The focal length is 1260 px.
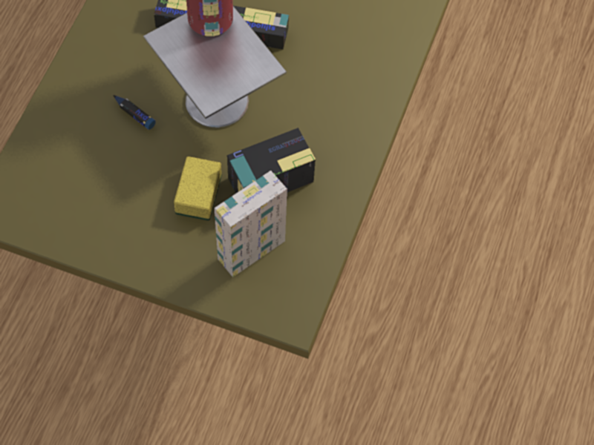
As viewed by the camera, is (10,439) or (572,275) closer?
(10,439)

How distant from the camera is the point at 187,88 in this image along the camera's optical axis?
1911mm

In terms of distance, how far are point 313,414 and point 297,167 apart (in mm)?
982

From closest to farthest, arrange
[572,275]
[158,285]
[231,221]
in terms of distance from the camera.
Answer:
[231,221] < [158,285] < [572,275]

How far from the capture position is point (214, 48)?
1.95 meters

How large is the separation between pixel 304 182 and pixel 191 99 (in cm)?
22.6

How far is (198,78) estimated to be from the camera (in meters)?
1.92

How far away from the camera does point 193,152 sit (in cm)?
202.1

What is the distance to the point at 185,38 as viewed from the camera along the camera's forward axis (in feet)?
6.41

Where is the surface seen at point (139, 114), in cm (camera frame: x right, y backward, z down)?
(-25.2, -202.9, -17.3)

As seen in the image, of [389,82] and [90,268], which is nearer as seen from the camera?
[90,268]

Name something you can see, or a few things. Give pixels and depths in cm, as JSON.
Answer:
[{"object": "marker", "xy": [136, 112], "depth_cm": 203.1}, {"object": "box", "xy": [251, 223], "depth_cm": 181.2}]

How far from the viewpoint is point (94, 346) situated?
2.83 m

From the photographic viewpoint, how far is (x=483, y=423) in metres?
2.78

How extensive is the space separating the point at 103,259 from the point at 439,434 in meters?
1.11

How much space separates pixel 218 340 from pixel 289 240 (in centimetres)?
94.1

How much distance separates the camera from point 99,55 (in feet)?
6.89

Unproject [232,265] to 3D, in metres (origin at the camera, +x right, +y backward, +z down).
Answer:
(-0.097, -1.888, 0.065)
